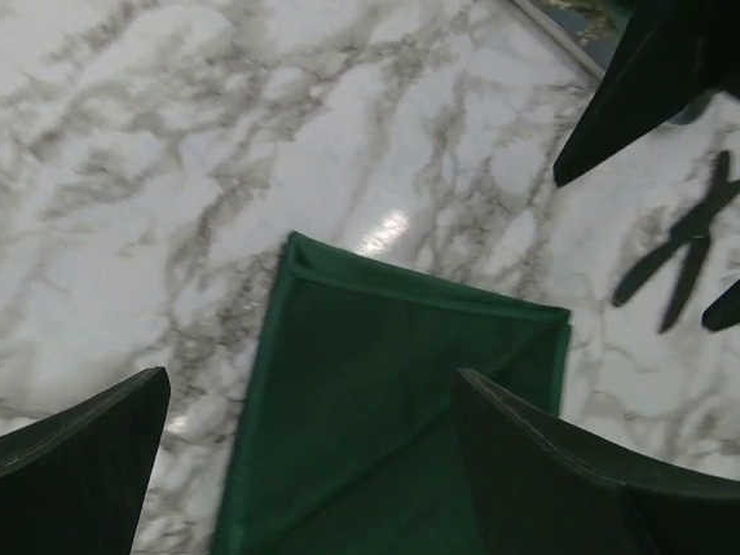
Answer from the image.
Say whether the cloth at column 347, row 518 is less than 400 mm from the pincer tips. Yes
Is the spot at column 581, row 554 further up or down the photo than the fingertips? Down
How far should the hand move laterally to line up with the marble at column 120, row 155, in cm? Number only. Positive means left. 14.4
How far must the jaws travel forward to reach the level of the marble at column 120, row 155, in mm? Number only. 240
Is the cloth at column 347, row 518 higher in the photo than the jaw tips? No
